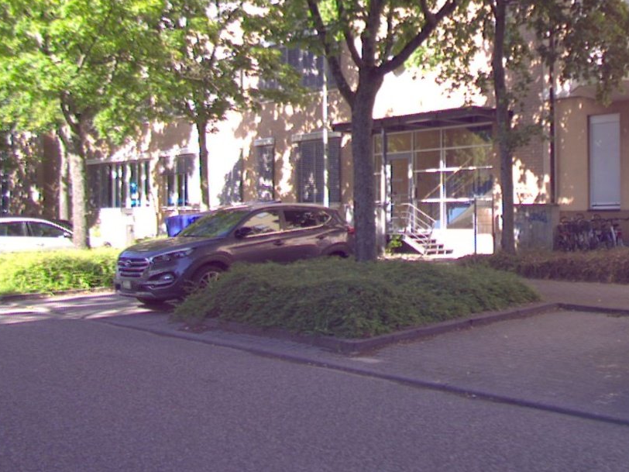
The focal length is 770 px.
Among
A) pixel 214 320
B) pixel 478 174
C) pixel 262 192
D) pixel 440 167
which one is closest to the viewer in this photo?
pixel 214 320

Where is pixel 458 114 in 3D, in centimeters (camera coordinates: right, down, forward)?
(397, -325, 2080)

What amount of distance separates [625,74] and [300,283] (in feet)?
28.2

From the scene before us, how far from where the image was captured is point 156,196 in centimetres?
3704

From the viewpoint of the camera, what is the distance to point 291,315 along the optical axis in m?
9.78

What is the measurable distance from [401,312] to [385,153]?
47.0 feet

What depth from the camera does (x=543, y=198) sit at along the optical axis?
2037 cm

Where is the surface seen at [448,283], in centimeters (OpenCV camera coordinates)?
(186, 64, 1057)

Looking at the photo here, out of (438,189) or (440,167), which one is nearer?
(440,167)

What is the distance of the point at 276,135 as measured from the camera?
29951 mm

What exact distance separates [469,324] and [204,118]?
15972mm

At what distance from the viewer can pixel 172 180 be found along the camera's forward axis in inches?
1457

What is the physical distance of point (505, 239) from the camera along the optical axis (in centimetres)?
1907

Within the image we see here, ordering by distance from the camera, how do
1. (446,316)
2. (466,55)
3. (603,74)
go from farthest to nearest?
(466,55) > (603,74) > (446,316)

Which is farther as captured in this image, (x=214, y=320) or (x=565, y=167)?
(x=565, y=167)

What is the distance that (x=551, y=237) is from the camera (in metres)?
18.0

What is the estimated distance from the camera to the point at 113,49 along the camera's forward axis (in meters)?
18.1

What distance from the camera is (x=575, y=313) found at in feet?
35.4

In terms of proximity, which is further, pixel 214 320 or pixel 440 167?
pixel 440 167

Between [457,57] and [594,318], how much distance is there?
31.8 feet

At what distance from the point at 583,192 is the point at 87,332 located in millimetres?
13042

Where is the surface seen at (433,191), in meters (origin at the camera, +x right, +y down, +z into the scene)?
(4.37, -1.56, 27.86)

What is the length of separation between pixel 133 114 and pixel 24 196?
23276 millimetres
